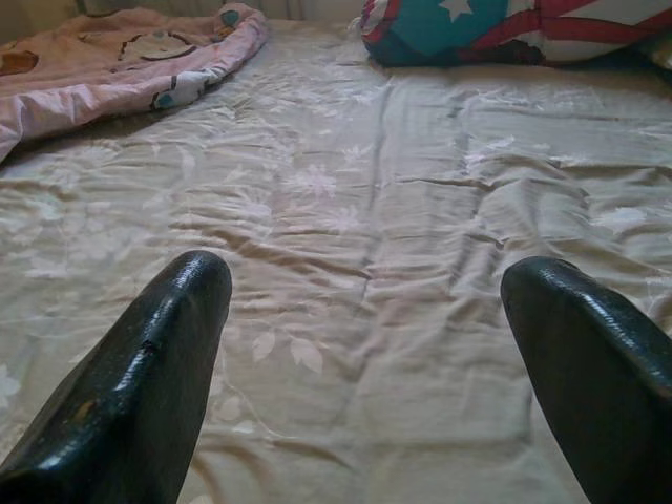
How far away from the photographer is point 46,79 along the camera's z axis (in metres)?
0.849

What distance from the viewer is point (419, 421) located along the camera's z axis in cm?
32.5

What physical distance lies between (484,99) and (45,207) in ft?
2.510

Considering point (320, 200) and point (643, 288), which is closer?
point (643, 288)

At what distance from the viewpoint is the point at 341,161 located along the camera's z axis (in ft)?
2.135

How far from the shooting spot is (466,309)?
16.20 inches

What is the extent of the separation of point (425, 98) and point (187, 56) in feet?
1.793

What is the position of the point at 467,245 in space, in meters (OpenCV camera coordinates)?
(0.155, -0.010, 0.488)

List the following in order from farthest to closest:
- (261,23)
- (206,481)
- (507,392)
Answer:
(261,23) → (507,392) → (206,481)

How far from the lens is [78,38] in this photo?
1.071 metres

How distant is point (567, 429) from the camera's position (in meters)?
0.079

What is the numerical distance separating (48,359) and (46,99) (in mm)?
485

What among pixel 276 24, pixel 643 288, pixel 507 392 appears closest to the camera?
pixel 507 392

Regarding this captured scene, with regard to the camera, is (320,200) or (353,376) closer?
(353,376)

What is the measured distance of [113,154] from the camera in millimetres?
668

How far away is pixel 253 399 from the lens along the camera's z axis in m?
0.341

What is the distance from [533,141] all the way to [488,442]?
1.786ft

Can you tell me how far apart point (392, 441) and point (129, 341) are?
28.9 cm

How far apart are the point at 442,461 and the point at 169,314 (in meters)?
0.290

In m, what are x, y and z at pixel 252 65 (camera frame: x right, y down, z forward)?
(-0.193, -0.444, 0.987)

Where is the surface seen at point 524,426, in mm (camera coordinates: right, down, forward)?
(146, 133, 320)

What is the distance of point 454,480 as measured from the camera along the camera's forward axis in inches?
11.49

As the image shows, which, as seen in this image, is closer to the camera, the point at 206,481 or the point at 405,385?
the point at 206,481
